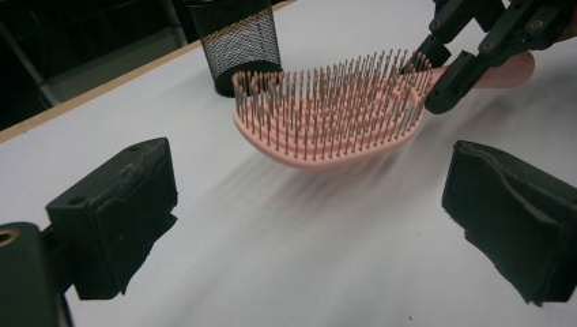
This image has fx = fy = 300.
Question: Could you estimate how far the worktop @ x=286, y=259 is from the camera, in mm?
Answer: Somewhere near 165 mm.

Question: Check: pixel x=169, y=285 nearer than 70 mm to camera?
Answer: Nope.

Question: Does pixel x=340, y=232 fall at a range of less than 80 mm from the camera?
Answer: Nope.

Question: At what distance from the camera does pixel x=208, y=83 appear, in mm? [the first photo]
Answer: Pixel x=208, y=83 sits about 366 mm away.

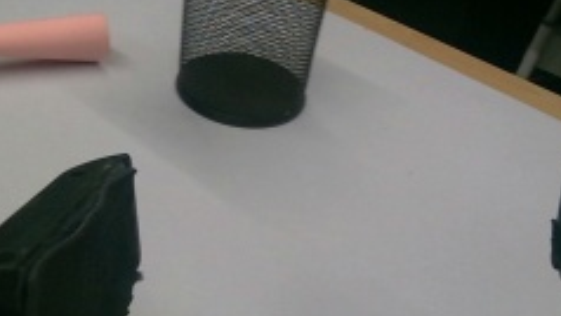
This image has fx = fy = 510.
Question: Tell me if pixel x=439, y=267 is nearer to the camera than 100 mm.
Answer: Nope.

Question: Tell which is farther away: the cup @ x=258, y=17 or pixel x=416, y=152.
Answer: Pixel x=416, y=152 is farther.

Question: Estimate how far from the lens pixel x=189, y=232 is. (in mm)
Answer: Looks like 229 mm.

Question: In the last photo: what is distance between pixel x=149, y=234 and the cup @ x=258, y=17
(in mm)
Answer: About 121 mm.

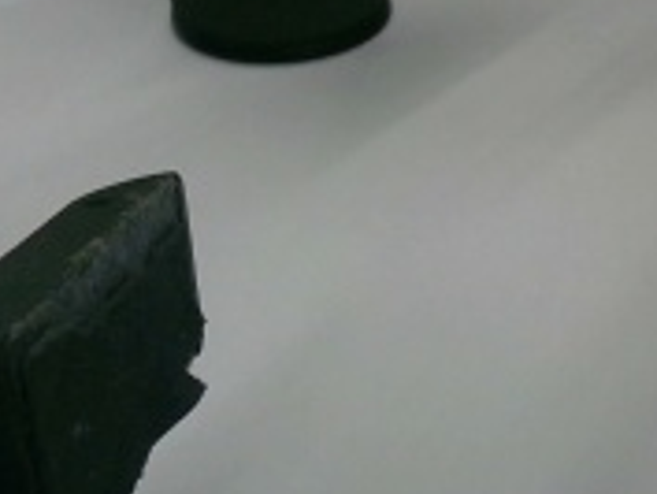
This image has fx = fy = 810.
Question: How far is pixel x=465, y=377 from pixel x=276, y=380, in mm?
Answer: 42 mm or so.

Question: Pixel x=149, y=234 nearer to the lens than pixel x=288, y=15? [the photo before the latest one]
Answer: Yep.

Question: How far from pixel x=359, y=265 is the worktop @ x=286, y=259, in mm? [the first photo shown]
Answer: Roughly 40 mm in a straight line.

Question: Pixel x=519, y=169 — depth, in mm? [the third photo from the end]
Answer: Around 70 mm.

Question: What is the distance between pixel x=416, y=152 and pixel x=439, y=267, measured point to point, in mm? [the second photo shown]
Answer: The distance is about 92 mm.

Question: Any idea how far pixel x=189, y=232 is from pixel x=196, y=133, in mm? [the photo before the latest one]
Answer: Just about 76 mm.

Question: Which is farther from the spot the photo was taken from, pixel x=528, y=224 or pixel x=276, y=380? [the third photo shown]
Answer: The more distant is pixel x=528, y=224.

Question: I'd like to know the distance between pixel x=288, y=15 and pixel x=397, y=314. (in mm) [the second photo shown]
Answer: About 155 mm apart.

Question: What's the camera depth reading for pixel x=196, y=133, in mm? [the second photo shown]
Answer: Looks like 288 mm.

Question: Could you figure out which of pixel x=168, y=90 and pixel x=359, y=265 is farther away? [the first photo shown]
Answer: Pixel x=168, y=90 lies farther out.

